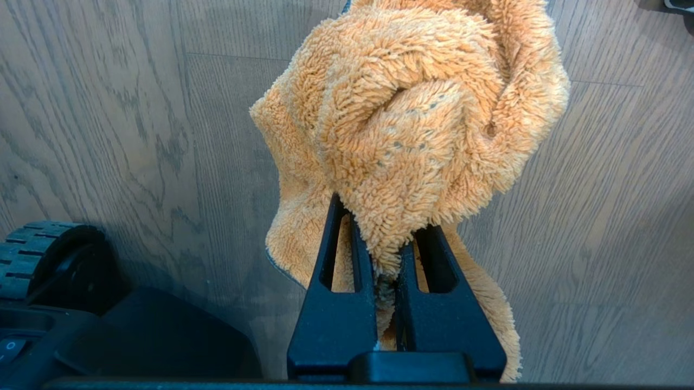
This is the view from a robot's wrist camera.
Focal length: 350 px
From the lens, the surface at column 98, row 112 is about 40.4cm away.
When the surface at column 631, row 77 and the surface at column 655, row 350 are compared by camera distance, the farther is the surface at column 655, row 350.
Behind the surface at column 642, row 239, at a greater camera distance, sits the surface at column 601, row 353, by 9.7cm.
distance from the surface at column 642, row 239 to the surface at column 254, row 248 is roughly 51.7cm
distance from the surface at column 98, row 112 to the surface at column 631, row 77 is roughly 59.8cm
The actual distance between the surface at column 655, row 350 and the surface at column 601, row 353 is close to 8.0cm.
The surface at column 254, row 248 lies at roughly 48.0cm from the camera.
The z-distance from the camera to the surface at column 267, row 368 is 58.5cm.
